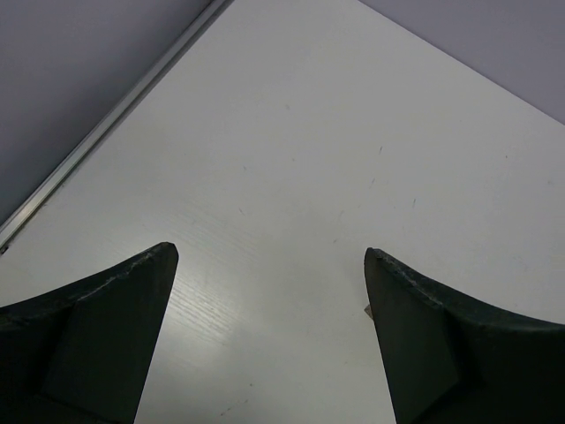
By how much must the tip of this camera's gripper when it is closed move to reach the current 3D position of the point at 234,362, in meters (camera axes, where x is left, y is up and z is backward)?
(0.042, -0.131, -0.197)

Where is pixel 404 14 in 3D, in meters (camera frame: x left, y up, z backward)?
(-0.205, 0.337, -0.577)

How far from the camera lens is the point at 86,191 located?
0.369m

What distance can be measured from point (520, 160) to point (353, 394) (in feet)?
1.477

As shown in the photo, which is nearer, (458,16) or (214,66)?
(214,66)

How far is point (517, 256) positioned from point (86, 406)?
0.545 m

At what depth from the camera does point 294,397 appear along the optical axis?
0.348 meters

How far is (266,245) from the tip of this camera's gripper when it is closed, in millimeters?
249

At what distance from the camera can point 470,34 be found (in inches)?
21.92

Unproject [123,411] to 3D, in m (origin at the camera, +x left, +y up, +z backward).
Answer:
(0.048, -0.059, -0.103)

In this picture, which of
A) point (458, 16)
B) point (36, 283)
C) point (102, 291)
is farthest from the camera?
point (458, 16)

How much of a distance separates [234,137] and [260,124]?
41mm

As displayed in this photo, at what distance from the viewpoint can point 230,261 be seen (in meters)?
0.381

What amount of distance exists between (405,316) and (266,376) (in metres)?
0.286

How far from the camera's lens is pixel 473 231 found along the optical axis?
18.69 inches

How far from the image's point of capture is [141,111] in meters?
0.418

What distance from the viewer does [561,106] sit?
58.8 cm

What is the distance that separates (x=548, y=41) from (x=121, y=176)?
2.090ft

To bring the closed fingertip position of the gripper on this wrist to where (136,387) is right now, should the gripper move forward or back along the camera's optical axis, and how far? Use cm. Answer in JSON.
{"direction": "back", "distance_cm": 3.6}

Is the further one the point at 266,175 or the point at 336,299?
the point at 266,175

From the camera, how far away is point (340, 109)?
49.3 centimetres

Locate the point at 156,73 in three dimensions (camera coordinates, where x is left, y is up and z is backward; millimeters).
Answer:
(166, 186, -454)

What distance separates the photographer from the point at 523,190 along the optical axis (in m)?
0.526

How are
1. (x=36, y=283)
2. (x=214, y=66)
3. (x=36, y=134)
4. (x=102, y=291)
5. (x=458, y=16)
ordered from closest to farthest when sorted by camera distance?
(x=102, y=291) → (x=36, y=283) → (x=36, y=134) → (x=214, y=66) → (x=458, y=16)

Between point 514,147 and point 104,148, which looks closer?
point 104,148

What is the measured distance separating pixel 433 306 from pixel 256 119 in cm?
40.4

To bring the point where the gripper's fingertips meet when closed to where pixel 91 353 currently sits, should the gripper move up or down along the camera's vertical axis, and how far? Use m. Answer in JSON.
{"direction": "down", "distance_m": 0.018}
